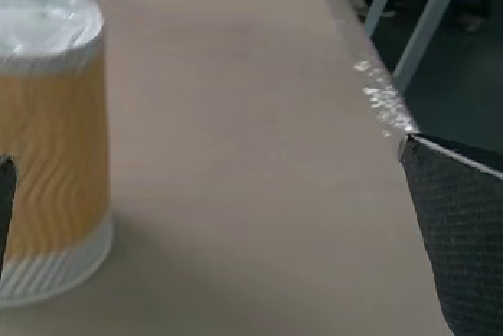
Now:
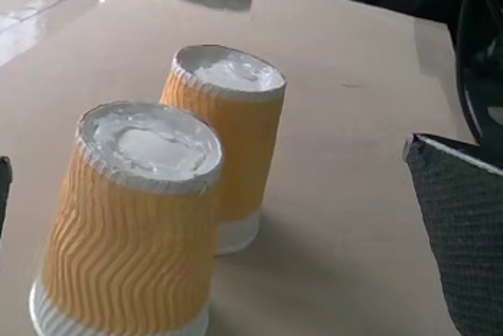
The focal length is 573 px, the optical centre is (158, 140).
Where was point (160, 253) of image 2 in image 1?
[40, 152]
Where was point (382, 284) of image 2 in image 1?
[287, 159]
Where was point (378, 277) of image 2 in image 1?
[281, 153]
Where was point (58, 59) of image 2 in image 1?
out of view
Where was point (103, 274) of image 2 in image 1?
out of view
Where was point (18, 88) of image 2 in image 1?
out of view
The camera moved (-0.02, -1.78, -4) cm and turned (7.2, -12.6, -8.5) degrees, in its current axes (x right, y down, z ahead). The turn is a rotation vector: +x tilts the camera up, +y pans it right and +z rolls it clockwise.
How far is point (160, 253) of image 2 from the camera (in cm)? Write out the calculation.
In image 1: (40, 152)
Lens distortion: small
Corrected for the turn = (40, 152) rotated by (-7.2, 12.6, 8.5) degrees = (161, 215)
Parallax in y = 215 - 253 = -38 px
Pixels from centre = 215 - 140 = 75 px
Depth = (focal length * move down - pixels from centre * move ahead) / parallax = (573 * (-1.78) - 75 * (-4)) / (-38) = (-1019.94 - (-300)) / (-38) = -719.94 / (-38) = 18.9 cm
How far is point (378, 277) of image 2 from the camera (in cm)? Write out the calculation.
In image 1: (281, 153)
Lens distortion: small
Corrected for the turn = (281, 153) rotated by (-7.2, 12.6, 8.5) degrees = (415, 259)
Parallax in x = 415 - 378 = 37 px
Pixels from centre = 415 - 158 = 257 px
Depth = (focal length * move right - pixels from centre * move ahead) / parallax = (573 * (-0.02) - 257 * (-4)) / 37 = (-11.46 - (-1028)) / 37 = 1016.54 / 37 = 27.5 cm
